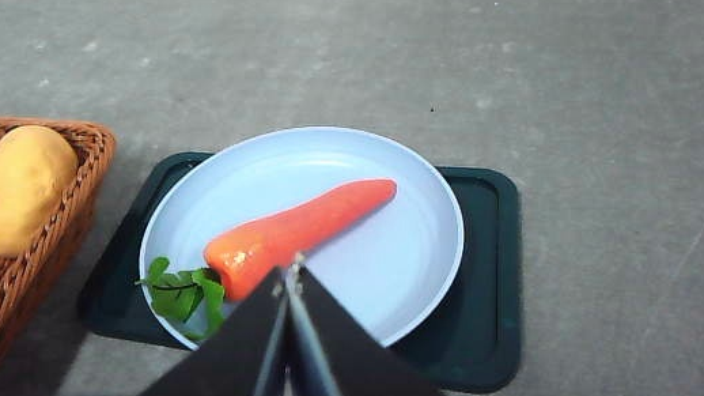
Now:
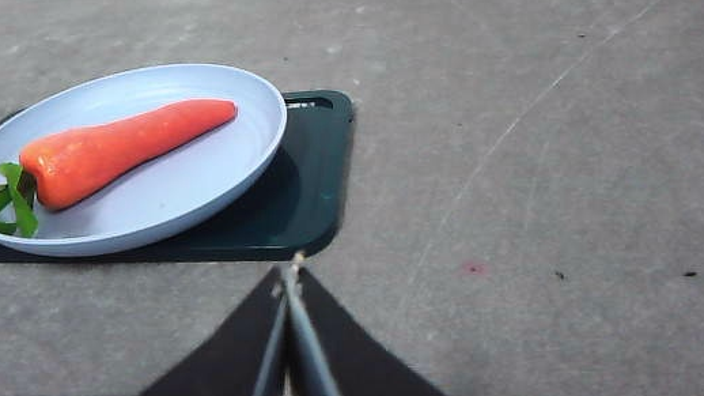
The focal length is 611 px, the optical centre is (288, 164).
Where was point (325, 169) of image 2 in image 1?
[500, 281]
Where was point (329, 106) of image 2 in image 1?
[492, 191]
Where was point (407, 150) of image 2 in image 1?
[582, 261]
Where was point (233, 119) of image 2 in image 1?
[394, 200]
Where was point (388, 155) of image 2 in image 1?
[562, 265]
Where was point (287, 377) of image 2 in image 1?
on the gripper
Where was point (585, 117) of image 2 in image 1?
out of view
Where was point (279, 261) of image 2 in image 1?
[463, 391]
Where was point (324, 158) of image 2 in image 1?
[496, 264]
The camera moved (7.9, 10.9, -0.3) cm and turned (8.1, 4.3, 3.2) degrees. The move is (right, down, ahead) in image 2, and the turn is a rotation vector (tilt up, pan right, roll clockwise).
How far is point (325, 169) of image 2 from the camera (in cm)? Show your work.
Match in image 1: (500, 281)
Lens distortion: small
With the camera's turn undone = (500, 281) rotated by (-8.1, -4.3, -3.2) degrees = (465, 359)
Parallax in y = 359 − 169 = 190 px
Pixels from centre = 359 − 164 = 195 px
Depth = (focal length × move down − pixels from centre × move ahead) ÷ parallax = (611 × 10.9 − 195 × (-0.3)) ÷ 190 = (6659.9 − (-58.5)) ÷ 190 = 6718.4 ÷ 190 = 35.4 cm
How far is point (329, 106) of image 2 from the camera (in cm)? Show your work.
Match in image 1: (492, 191)
Lens distortion: small
With the camera's turn undone = (492, 191) rotated by (-8.1, -4.3, -3.2) degrees = (448, 267)
Parallax in y = 267 − 106 = 161 px
Pixels from centre = 267 − 164 = 103 px
Depth = (focal length × move down − pixels from centre × move ahead) ÷ parallax = (611 × 10.9 − 103 × (-0.3)) ÷ 161 = (6659.9 − (-30.9)) ÷ 161 = 6690.8 ÷ 161 = 41.6 cm
